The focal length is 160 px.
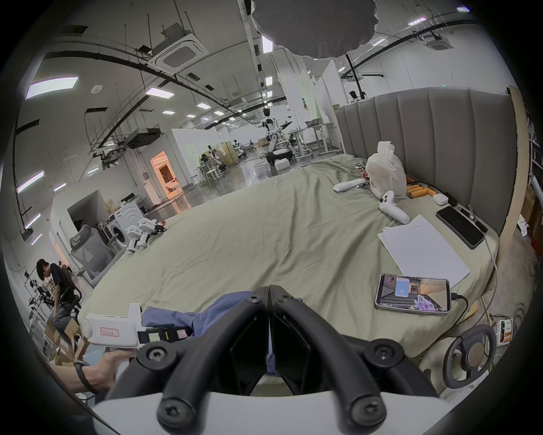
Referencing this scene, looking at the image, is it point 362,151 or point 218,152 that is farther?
point 218,152

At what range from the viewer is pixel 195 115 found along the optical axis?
603.6 cm

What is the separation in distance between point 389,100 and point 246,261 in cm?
81.4

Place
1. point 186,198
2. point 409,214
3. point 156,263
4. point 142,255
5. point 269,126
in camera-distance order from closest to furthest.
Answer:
point 409,214 → point 156,263 → point 142,255 → point 269,126 → point 186,198

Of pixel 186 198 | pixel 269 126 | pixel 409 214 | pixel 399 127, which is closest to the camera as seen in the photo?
pixel 409 214

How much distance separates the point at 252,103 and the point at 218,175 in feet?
12.562

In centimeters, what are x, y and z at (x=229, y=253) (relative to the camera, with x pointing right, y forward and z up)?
(-13.7, 50.3, -11.6)

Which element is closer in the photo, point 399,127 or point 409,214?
point 409,214

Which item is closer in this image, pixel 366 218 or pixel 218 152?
pixel 366 218

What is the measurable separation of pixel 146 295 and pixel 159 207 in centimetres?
695.5

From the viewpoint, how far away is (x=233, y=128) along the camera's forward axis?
640.3 centimetres

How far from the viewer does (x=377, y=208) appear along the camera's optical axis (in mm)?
433

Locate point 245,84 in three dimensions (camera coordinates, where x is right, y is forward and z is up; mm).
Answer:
(-1228, 5672, 6156)

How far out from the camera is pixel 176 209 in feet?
13.932

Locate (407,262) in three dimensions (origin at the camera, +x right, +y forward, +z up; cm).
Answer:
(27.7, 24.4, -9.1)

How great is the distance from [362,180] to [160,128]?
8.412 metres

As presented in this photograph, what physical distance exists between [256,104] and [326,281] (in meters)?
7.966

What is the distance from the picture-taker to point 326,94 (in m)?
2.664

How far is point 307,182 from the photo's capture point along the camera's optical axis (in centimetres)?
80.8

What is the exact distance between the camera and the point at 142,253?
0.800 metres

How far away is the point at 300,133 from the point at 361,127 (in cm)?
386.9

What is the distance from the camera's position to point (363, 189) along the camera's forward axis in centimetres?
55.4

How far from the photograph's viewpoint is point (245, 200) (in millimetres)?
905
